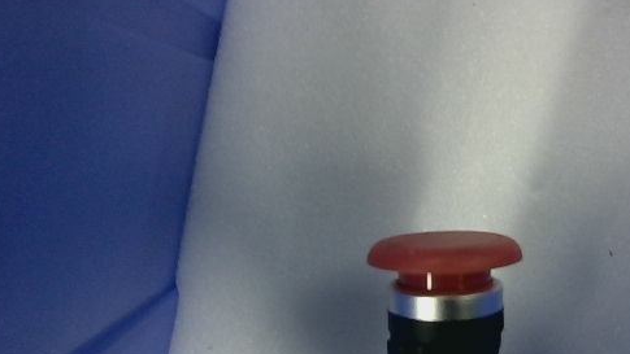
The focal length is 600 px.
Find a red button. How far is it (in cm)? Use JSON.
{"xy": [435, 262], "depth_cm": 15.2}
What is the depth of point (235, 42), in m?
0.176
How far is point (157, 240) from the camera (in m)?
0.172
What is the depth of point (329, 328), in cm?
19.2
